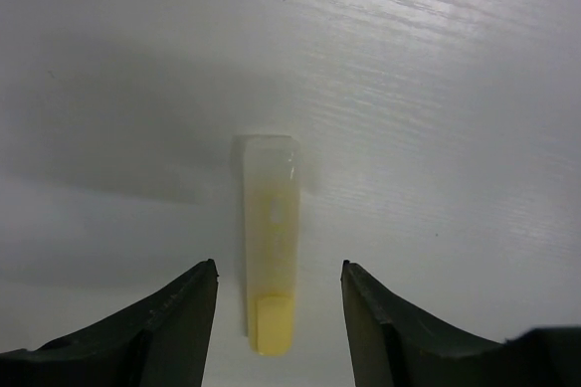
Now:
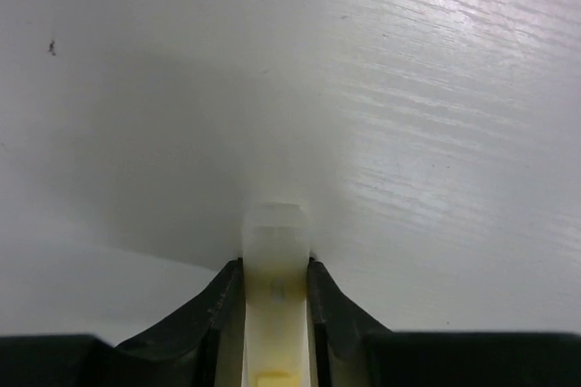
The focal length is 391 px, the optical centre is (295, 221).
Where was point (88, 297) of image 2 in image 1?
[119, 225]
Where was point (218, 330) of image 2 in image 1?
on the gripper
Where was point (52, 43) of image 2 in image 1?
out of view
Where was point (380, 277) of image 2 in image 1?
[381, 192]
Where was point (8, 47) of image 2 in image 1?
out of view
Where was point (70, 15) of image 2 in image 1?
out of view
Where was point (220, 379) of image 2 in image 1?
on the gripper
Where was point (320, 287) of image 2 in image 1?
on the gripper
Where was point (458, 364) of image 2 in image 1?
on the gripper
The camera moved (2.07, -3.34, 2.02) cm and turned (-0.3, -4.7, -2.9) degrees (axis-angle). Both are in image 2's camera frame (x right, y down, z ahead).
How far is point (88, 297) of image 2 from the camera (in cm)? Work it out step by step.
Match in image 1: (119, 225)
Lens distortion: small
Corrected for the turn = (119, 225) rotated by (0.3, 4.7, 2.9) degrees = (156, 215)
Shift in y = 215 - 297 = -82 px
Pixels from centre = 215 - 221 = -6 px
Depth = (focal length · move down - pixels from centre · move ahead) / shift = (391 · (-3.34) - (-6) · 2.02) / (-82) = (-1305.94 - (-12.12)) / (-82) = -1293.82 / (-82) = 15.8 cm
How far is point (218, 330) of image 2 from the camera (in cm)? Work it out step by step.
Match in image 1: it moves with the camera, so can't triangulate
Depth ≈ 8.7 cm
